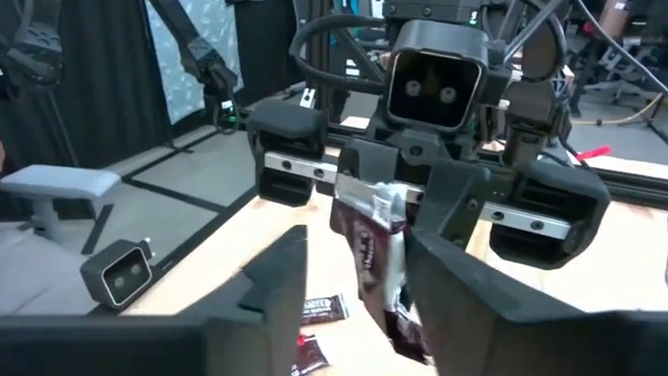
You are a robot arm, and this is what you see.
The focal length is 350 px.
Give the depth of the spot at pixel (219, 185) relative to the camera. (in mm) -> 2147 mm.
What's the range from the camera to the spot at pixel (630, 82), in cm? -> 330.8 cm.
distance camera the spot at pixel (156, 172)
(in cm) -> 229.6 cm.
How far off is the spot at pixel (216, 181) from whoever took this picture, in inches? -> 86.6 in.
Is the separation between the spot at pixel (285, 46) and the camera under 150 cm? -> Nope.
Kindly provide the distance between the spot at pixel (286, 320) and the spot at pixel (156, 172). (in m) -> 2.518 m.
